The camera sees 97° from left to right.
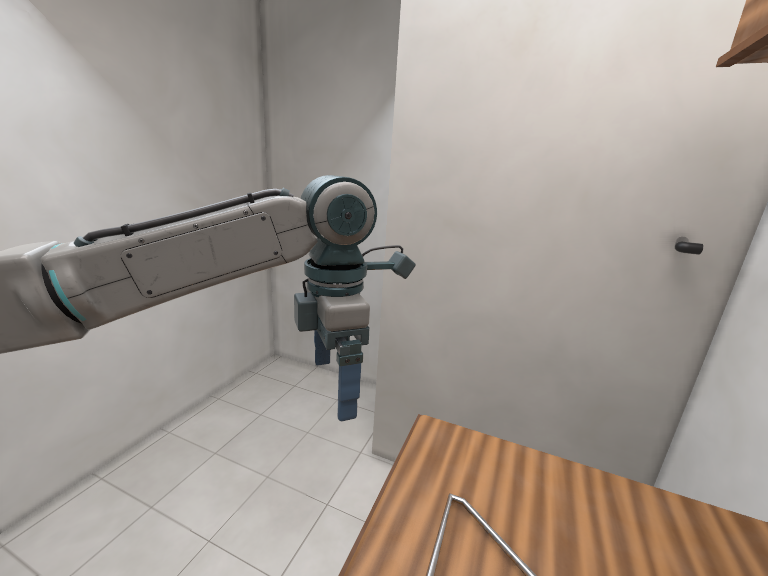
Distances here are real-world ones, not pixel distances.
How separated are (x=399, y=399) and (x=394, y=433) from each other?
185 mm

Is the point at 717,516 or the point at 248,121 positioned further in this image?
the point at 248,121

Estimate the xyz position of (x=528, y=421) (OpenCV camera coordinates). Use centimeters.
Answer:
(54.5, 50.3, 129.1)

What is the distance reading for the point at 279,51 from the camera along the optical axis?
1.835 metres

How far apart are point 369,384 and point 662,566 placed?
70.95 inches

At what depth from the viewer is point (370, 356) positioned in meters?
2.137

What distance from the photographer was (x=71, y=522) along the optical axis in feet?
4.071

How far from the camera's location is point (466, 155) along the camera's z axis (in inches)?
44.37

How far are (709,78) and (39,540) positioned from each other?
2.463 m

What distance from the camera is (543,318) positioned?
1.171 m

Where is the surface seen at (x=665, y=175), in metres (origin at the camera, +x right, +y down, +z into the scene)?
(0.778, -0.311, 0.946)

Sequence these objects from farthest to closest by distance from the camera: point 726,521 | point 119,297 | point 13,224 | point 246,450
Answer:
point 246,450, point 13,224, point 726,521, point 119,297

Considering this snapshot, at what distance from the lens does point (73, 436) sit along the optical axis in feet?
4.423

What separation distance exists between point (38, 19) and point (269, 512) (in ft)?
5.994

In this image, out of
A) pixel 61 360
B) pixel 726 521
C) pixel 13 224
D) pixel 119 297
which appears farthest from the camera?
pixel 61 360

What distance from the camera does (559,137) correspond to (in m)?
1.016

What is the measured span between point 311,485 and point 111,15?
1943mm

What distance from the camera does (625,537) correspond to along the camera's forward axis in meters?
0.484

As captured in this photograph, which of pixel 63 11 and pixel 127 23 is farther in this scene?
pixel 127 23

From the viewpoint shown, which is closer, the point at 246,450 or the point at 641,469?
the point at 641,469

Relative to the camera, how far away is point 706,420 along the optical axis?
0.962 m

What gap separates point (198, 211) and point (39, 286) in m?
0.127

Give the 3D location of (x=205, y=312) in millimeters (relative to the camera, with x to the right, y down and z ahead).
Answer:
(-956, 131, 1833)
